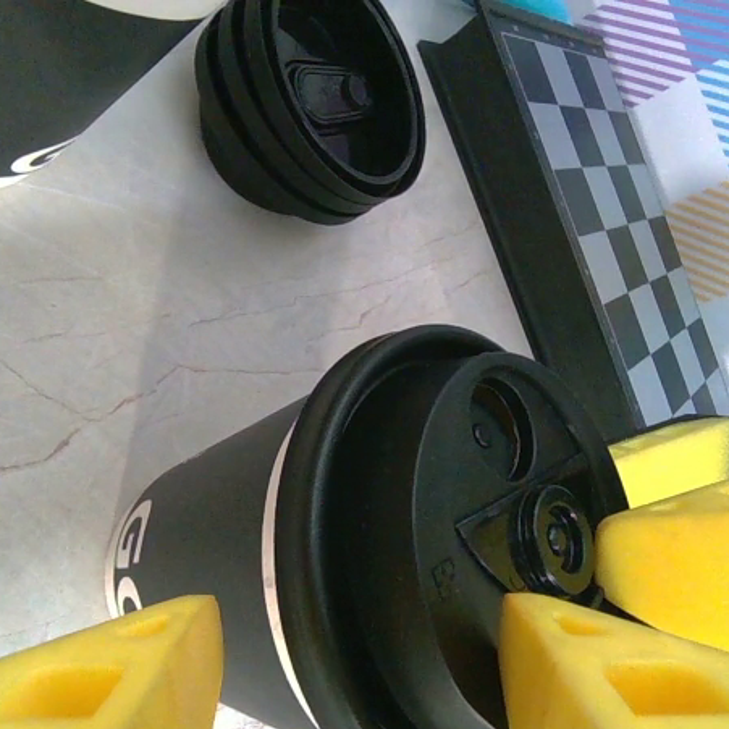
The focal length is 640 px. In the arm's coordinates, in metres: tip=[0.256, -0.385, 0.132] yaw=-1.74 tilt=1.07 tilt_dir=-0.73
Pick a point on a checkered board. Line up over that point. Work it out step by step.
Checkered board: pixel (587, 146)
Going straight down, the gripper lands at: (359, 630)
Error right in the picture ≈ 0.248 m
Error up in the picture ≈ 0.283 m
Picture right, in the arm's axes = (cos(yaw), sin(yaw)) = (cos(-1.74), sin(-1.74)) = (-0.168, -0.986)
Picture up, in the arm's axes = (-sin(yaw), cos(yaw)) = (0.986, -0.168)
Move = error right × picture right + error up × picture up = 0.248 × (-0.168, -0.986) + 0.283 × (0.986, -0.168) = (0.237, -0.292) m
Goal = tip + move = (0.256, -0.385) + (0.237, -0.292) = (0.493, -0.677) m
Distance to move = √(0.237² + (-0.292)²) = 0.376 m
Lined up already (within 0.02 m)? 0.376 ≥ 0.02, so no
